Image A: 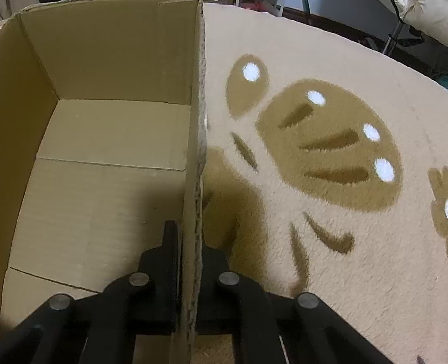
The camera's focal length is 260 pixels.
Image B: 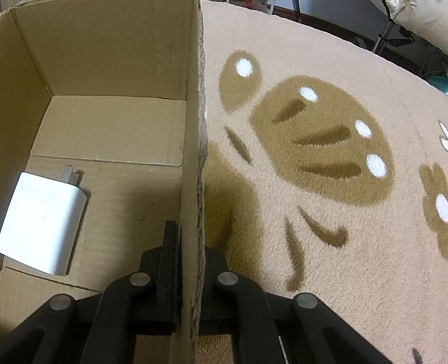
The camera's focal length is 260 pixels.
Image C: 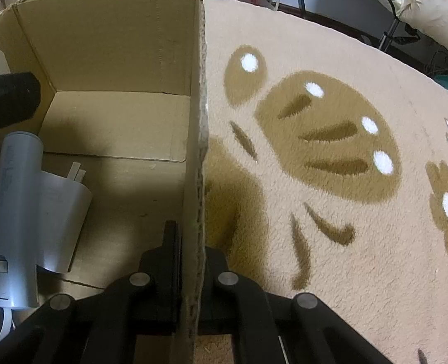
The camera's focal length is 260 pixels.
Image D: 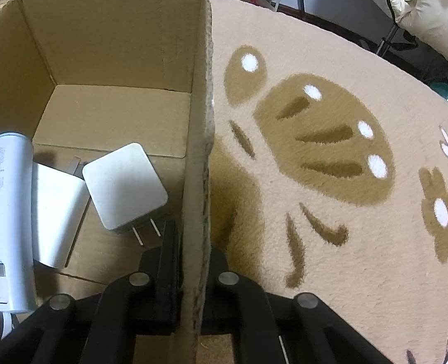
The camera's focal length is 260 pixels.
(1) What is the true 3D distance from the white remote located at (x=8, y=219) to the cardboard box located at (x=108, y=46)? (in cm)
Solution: 14.9
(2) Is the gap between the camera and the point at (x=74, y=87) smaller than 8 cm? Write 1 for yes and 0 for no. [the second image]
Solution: 0
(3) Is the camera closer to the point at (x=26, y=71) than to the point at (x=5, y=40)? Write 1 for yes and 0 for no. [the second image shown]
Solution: 0
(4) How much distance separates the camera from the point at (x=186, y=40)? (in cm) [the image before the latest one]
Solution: 16.5
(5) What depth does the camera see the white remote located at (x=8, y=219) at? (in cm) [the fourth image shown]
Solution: 10.3
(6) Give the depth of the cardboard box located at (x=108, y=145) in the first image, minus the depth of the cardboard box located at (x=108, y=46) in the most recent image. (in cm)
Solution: 3.2
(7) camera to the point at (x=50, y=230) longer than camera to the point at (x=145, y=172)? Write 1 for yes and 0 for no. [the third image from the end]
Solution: 0
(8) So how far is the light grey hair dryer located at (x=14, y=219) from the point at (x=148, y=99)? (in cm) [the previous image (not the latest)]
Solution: 15.5
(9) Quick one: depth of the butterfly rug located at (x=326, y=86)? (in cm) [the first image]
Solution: 28.1
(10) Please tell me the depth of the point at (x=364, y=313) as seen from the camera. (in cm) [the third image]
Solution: 16.9
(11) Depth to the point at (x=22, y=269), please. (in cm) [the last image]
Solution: 10.2
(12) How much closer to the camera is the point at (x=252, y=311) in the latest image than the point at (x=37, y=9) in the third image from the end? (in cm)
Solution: 4.9
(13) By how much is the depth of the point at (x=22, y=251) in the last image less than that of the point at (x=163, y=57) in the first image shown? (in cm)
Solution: 7.1
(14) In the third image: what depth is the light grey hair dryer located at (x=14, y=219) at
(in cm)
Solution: 10.9
